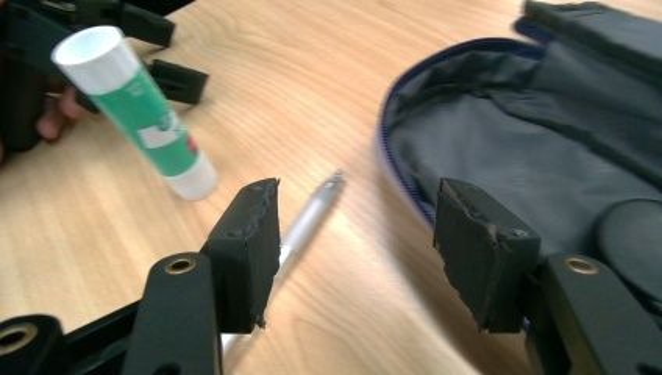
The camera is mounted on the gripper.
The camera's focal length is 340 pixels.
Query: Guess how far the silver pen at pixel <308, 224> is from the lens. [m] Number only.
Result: 0.173
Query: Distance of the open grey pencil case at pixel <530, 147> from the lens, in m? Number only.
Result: 0.178
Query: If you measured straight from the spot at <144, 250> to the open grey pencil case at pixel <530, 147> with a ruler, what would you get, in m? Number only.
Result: 0.216
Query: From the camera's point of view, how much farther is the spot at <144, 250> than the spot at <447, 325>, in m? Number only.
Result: 0.043
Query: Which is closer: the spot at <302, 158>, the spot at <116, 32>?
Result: spot at <116, 32>
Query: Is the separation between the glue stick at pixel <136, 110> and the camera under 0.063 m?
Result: Nope
